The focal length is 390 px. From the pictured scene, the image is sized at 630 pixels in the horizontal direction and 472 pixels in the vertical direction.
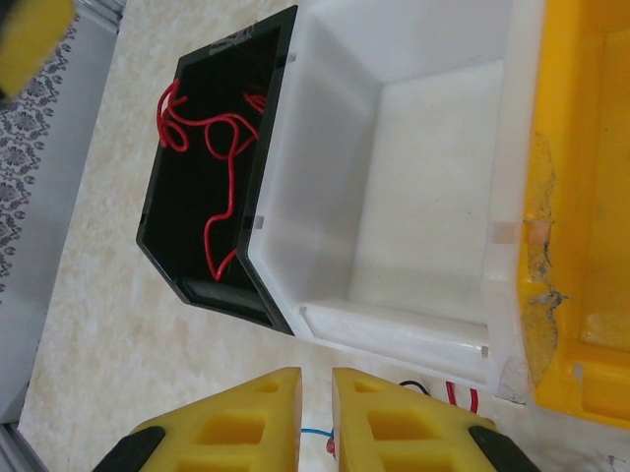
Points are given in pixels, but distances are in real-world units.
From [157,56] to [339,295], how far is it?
44.7 cm

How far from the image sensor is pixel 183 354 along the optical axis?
1.112 ft

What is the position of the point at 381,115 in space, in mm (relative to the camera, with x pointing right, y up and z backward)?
(43, 82, -253)

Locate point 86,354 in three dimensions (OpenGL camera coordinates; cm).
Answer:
(-27.4, -13.7, -45.9)

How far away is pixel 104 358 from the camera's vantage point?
1.401 ft

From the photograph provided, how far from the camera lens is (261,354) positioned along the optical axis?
0.922ft

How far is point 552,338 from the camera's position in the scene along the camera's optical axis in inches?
4.59

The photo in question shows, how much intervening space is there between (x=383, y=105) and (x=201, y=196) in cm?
15.1

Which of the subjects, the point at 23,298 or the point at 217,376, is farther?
the point at 23,298

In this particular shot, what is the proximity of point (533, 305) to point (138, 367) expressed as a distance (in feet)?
1.228

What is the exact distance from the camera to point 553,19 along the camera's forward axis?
0.123 meters

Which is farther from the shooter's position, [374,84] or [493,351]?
[374,84]

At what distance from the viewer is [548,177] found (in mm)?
114

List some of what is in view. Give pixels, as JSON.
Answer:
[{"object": "blue strand", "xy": [313, 431]}]

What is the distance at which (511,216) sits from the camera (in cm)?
11.9

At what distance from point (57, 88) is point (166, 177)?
54.5cm

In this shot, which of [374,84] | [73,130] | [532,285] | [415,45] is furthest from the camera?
[73,130]

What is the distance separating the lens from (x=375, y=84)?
25.6 centimetres
